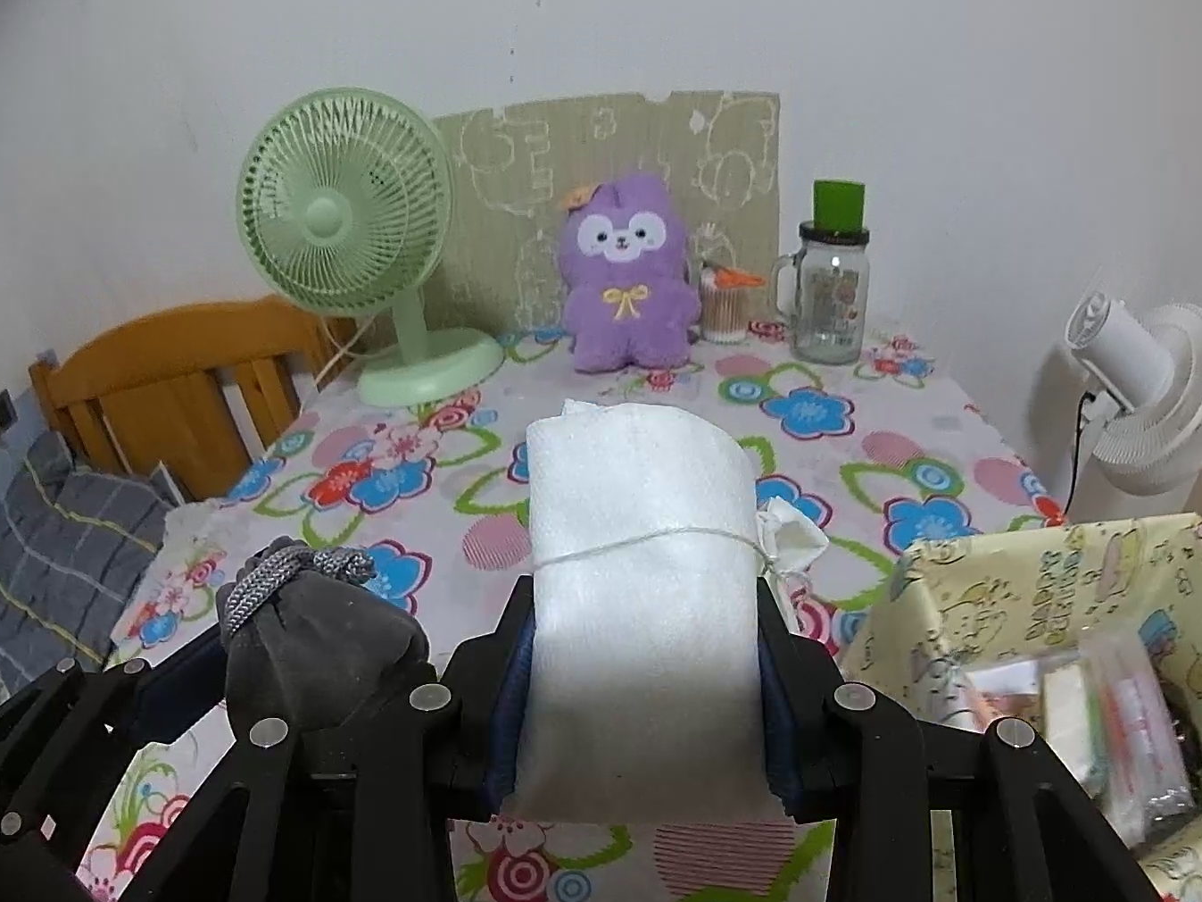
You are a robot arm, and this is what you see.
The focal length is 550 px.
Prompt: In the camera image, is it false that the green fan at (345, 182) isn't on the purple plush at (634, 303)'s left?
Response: yes

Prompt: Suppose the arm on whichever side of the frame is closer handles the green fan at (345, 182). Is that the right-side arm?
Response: no

